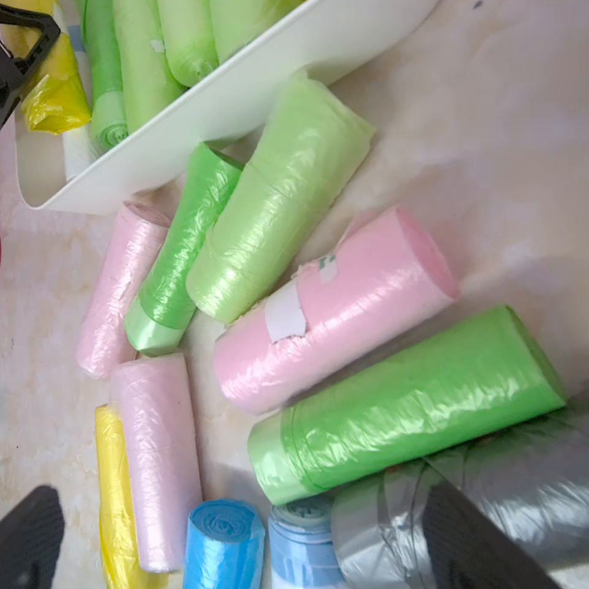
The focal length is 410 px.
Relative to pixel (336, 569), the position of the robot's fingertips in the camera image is higher.
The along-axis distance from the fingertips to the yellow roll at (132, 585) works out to 11.0 centimetres.
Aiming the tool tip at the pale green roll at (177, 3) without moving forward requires 4.2 centimetres left and 11.6 centimetres up.
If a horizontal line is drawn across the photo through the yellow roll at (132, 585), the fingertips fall above it.
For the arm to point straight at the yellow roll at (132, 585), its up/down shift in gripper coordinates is 23.3 centimetres down.
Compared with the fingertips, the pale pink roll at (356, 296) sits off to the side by 5.4 centimetres right.
